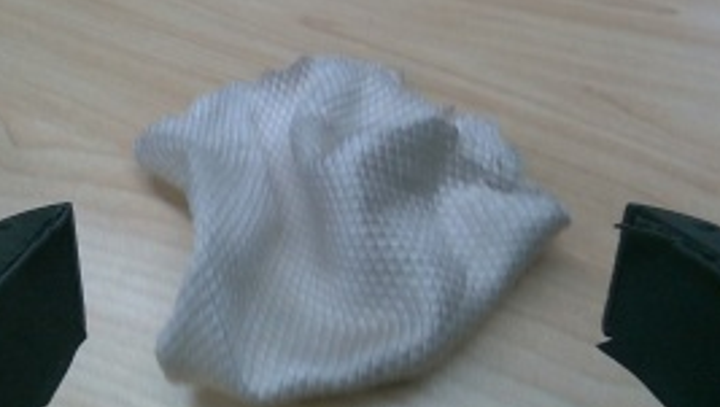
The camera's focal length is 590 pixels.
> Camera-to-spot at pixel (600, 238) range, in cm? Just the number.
18.8
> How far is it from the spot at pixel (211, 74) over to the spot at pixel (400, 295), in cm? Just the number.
12.6
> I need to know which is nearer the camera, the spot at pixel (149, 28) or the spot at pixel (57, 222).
spot at pixel (57, 222)
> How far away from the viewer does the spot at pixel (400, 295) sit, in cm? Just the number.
15.9
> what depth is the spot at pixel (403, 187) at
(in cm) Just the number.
16.6
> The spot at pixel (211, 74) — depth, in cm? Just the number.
23.0
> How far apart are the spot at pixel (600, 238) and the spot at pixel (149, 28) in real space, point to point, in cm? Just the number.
19.6
